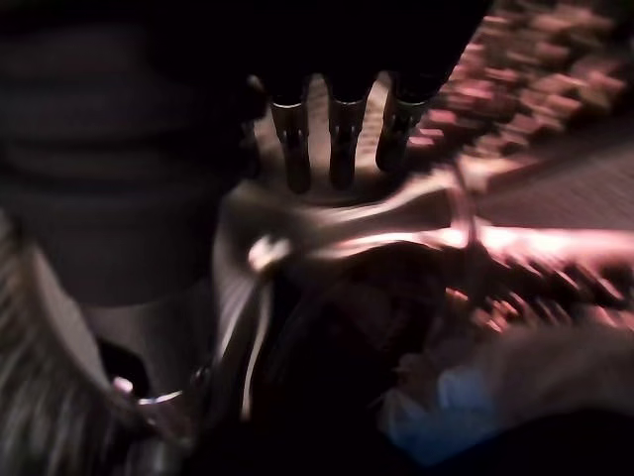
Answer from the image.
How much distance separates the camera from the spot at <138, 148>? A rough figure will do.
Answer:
It's roughly 5 cm from the lens.
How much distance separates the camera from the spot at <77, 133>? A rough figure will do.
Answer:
It's roughly 5 cm from the lens.
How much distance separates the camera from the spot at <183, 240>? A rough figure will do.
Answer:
It's roughly 7 cm from the lens.
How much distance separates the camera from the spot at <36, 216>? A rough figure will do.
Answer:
It's roughly 6 cm from the lens.
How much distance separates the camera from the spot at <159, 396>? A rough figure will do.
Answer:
It's roughly 9 cm from the lens.
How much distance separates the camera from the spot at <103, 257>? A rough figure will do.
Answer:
It's roughly 6 cm from the lens.
